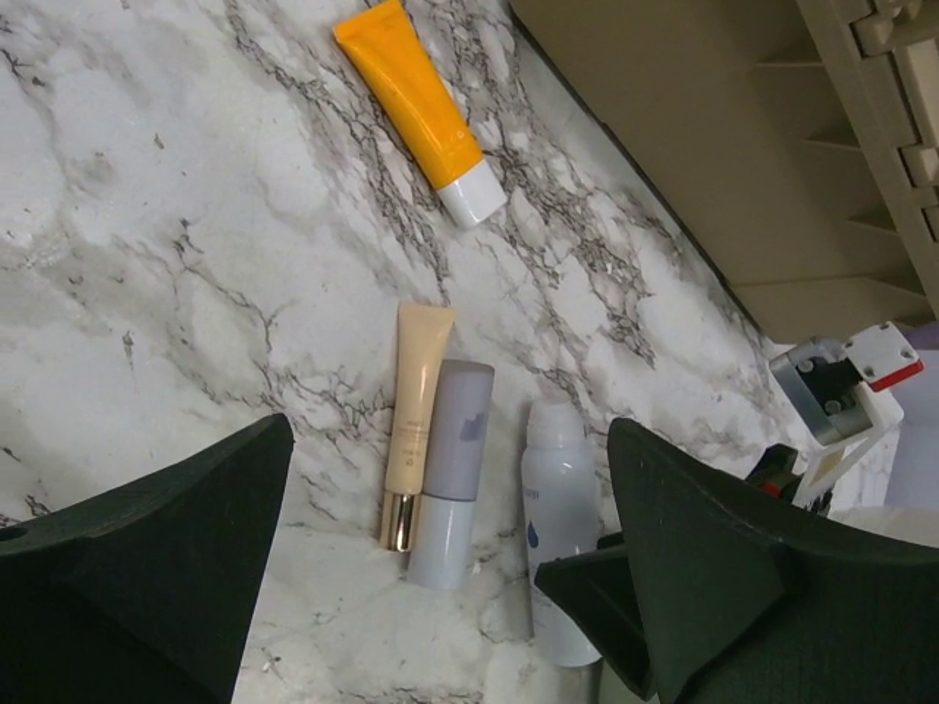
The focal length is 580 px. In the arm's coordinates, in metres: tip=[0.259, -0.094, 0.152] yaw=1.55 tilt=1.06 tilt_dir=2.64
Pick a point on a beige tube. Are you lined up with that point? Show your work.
Beige tube: pixel (426, 326)
Where the gripper would land, going straight down: (257, 404)
Gap right in the picture ≈ 0.082 m
Gap up in the picture ≈ 0.038 m
Picture right, in the arm's axes = (cos(yaw), sin(yaw)) = (cos(1.55), sin(1.55)) = (0.021, 1.000)
Picture up, in the arm's axes = (-sin(yaw), cos(yaw)) = (-1.000, 0.021)
Move = gap right * picture right + gap up * picture up = 0.082 * (0.021, 1.000) + 0.038 * (-1.000, 0.021) = (-0.036, 0.083) m
Goal = tip + move = (0.259, -0.094) + (-0.036, 0.083) = (0.223, -0.011) m
Distance to move = sqrt((-0.036)^2 + 0.083^2) = 0.090 m
Lined up (within 0.02 m)? 0.090 >= 0.02, so no
